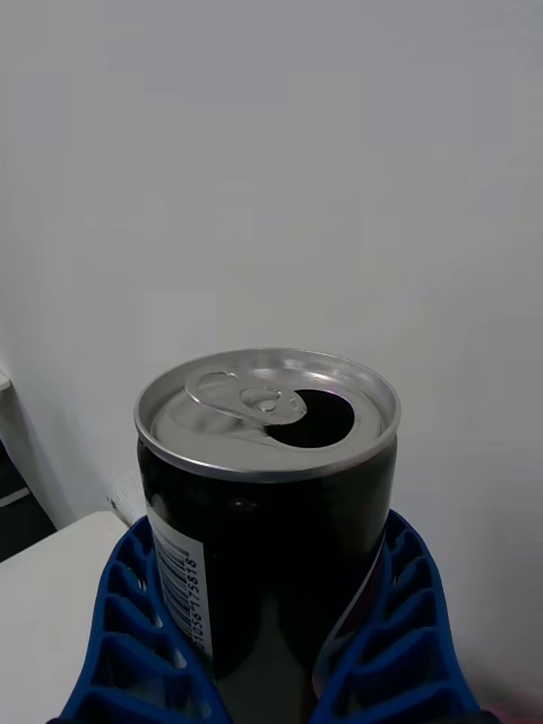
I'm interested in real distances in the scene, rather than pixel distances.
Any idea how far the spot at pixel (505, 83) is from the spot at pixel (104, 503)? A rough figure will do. Straight line: 83 centimetres.
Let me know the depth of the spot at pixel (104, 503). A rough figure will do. Close to 80 centimetres.
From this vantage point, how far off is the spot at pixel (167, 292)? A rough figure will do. Close to 34 centimetres.
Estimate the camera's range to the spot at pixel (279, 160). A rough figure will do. About 21 centimetres.
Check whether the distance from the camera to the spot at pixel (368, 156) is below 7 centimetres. no
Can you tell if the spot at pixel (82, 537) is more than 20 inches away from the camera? yes
